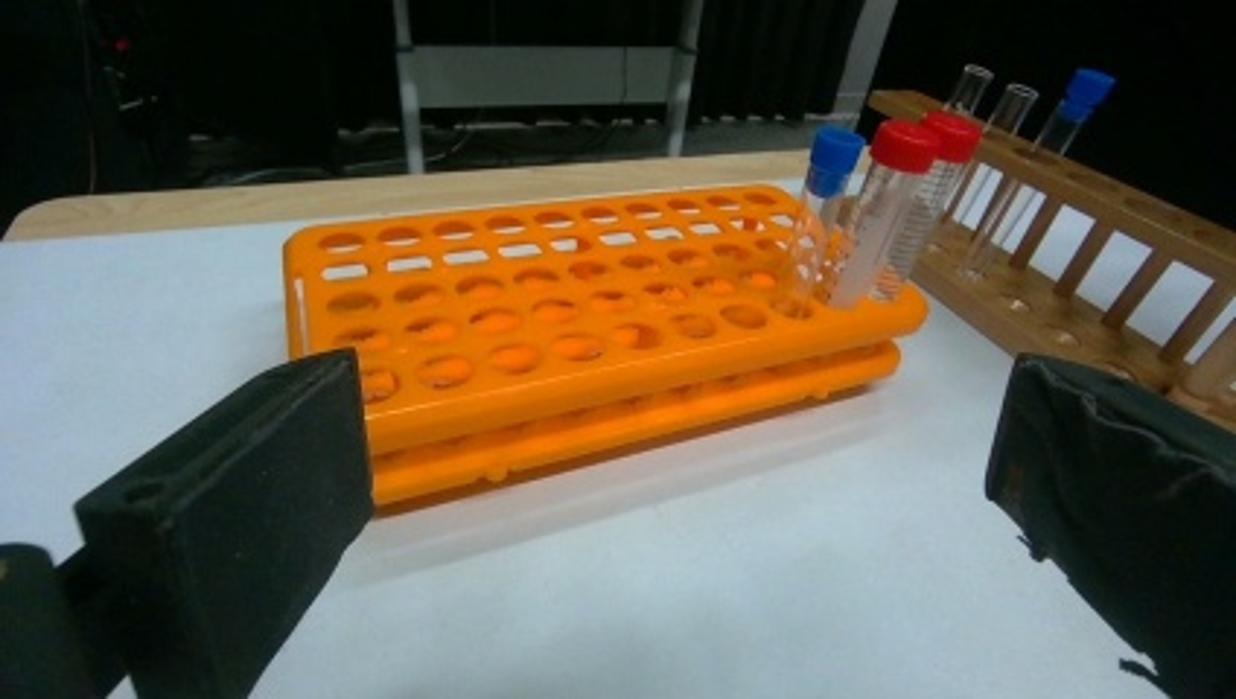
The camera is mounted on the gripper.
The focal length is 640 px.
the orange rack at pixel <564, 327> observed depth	224 millimeters
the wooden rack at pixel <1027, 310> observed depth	338 millimeters
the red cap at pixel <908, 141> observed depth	206 millimeters
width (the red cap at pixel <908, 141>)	21 millimeters
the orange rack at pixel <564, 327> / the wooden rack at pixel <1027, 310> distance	265 millimeters
